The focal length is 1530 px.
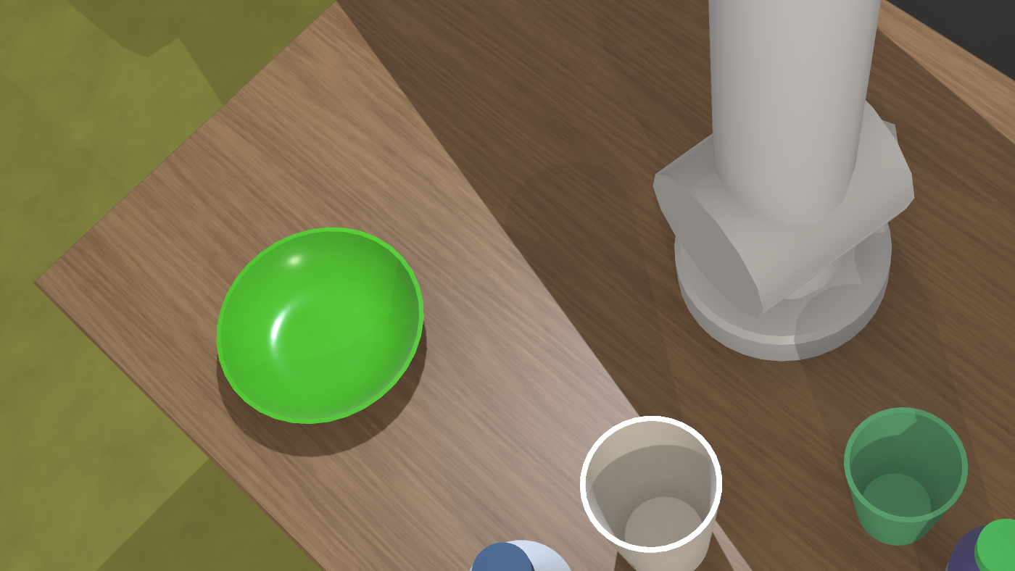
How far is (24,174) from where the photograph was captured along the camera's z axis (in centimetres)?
199.5

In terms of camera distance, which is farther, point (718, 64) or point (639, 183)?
point (639, 183)

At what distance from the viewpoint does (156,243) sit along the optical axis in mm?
1075

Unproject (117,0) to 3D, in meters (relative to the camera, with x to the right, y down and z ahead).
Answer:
(-0.534, -0.390, 2.091)

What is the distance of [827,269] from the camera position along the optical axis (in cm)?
92.3

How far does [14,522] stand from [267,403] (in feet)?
3.056

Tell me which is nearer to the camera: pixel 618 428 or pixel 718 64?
pixel 718 64

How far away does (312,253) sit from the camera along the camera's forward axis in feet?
3.378

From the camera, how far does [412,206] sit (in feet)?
3.457

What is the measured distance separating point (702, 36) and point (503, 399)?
0.298m

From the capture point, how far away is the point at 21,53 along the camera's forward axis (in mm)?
2079

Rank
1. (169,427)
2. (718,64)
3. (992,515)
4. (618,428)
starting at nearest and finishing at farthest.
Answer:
1. (718,64)
2. (618,428)
3. (992,515)
4. (169,427)

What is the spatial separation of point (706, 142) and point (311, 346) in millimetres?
305

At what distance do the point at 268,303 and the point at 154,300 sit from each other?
0.088 metres

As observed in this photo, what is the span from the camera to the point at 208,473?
177.5cm

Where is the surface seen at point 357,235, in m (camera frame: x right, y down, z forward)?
(-0.100, -0.033, 1.016)

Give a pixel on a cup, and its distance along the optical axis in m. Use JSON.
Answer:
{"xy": [653, 493], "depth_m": 0.929}

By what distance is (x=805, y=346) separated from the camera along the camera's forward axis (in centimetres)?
93.9
